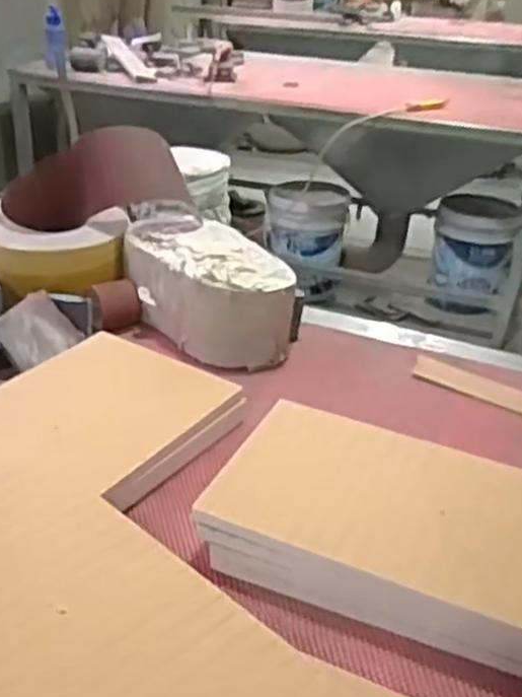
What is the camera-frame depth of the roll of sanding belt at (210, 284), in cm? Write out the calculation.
Edge pixels: (127, 277), (295, 277)
True span parallel to the image plane ≈ 24.0 cm
Span in the image = 295 - 127 = 168 px
Focal length ≈ 780 px
Depth = focal length * true span / span in the image = 780 * 24.0 / 168 = 111.4 cm
